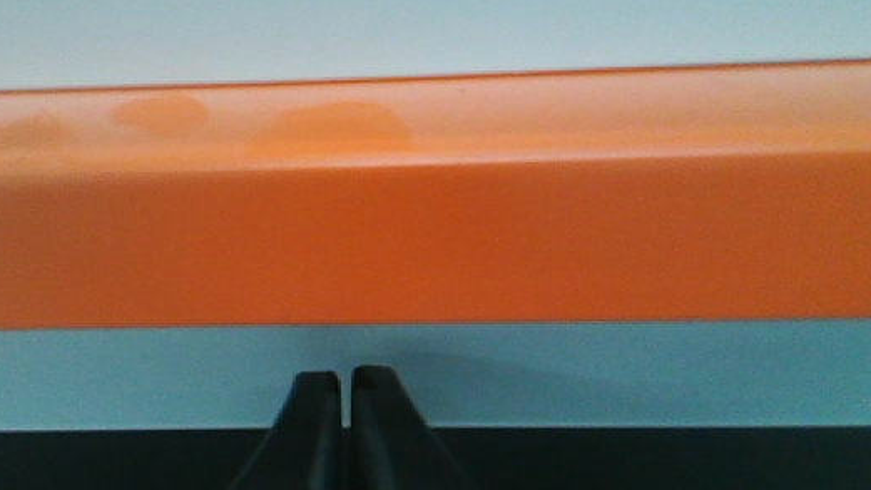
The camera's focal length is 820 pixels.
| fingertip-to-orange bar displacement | Right 3.7 cm, up 4.4 cm and back 2.0 cm |
